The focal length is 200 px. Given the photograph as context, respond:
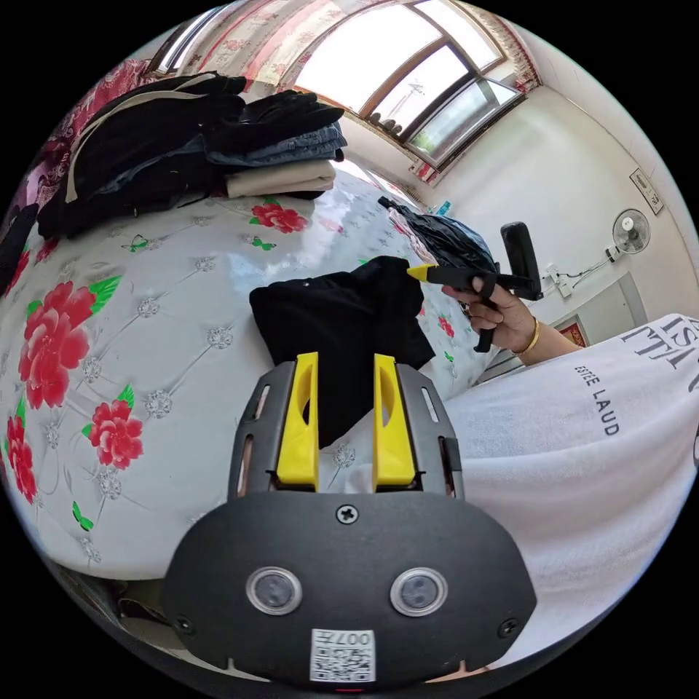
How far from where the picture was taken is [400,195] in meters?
1.850

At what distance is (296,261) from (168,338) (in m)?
0.342

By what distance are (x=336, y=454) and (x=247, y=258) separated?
0.430 meters

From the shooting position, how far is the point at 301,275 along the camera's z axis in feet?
1.486

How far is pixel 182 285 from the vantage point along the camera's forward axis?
283 mm

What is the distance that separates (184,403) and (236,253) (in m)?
0.329

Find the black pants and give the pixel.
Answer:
(342, 320)

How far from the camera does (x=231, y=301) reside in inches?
12.97

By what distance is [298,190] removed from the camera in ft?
1.784

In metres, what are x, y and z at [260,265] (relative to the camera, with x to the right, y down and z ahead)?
(-0.200, -0.197, 0.401)

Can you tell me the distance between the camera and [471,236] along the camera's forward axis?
1110 millimetres

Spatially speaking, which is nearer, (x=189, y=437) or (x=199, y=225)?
(x=189, y=437)

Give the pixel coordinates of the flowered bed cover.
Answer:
[145, 306]

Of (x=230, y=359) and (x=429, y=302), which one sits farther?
(x=429, y=302)

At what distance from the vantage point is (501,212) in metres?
1.718

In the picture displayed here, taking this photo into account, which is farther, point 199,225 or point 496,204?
point 496,204

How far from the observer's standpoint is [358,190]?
3.579ft

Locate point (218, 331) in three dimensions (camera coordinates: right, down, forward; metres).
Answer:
(-0.219, -0.039, 0.295)

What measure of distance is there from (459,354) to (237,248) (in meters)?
0.773
